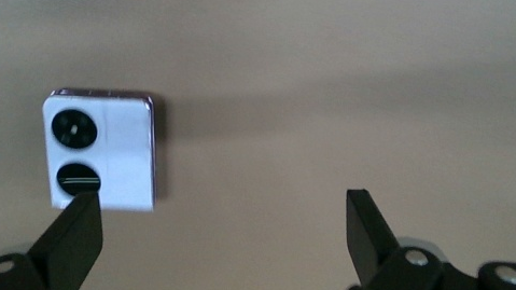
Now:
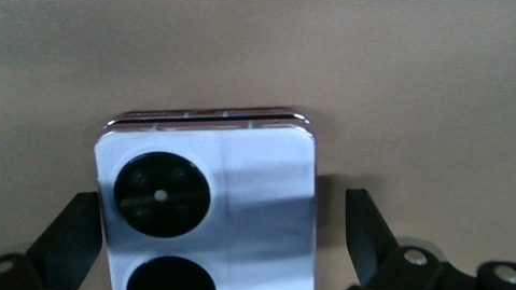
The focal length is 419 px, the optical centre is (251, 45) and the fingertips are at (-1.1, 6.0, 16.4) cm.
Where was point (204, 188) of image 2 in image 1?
[95, 126]
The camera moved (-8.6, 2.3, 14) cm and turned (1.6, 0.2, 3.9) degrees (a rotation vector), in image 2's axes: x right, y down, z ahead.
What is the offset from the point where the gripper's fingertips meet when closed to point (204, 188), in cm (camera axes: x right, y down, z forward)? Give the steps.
In image 1: (95, 126)
Lens distortion: small
Without the rotation = (95, 126) rotated by (-1.6, -0.2, -3.9) degrees = (99, 149)
Parallax in x = 99 - 204 = -105 px
Pixels from centre = 99 - 251 = -152 px
Depth = (focal length * move right - pixels from centre * move ahead) / parallax = (419 * (-8.6) - (-152) * 14) / (-105) = (-3603.4 - (-2128)) / (-105) = -1475.4 / (-105) = 14.1 cm
Right of the camera = (x - centre x) * depth / focal length = (204 - 251) * 14.1 / 419 = -1.6 cm
Down from the camera = (y - centre y) * depth / focal length = (188 - 45) * 14.1 / 419 = 4.8 cm
Offset = (right, down, depth) - fingertips = (-1.6, 4.8, 14.1) - (-1.1, 6.0, 16.4) = (-0.5, -1.2, -2.3) cm
Would the fingertips close on that exact spot? maybe
